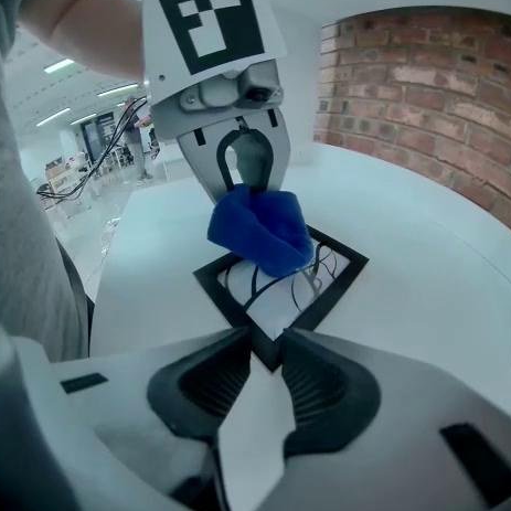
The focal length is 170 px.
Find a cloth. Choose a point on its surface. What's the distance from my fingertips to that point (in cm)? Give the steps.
Where the fingertips would meet: pixel (259, 323), depth ≈ 10.7 cm
Cloth: pixel (259, 231), depth ≈ 11.7 cm
Forward = object depth - fingertip depth = 11.7 - 10.7 = 1.0 cm
Right of the fingertips ≈ 0.0 cm
Down from the fingertips ≈ -6.3 cm
Total distance = sqrt(forward^2 + right^2 + down^2) = sqrt(1.0^2 + 0.0^2 + (-6.3)^2) = 6.4 cm
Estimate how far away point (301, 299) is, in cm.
13.8
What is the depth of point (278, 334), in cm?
11.4
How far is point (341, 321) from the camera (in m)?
0.124
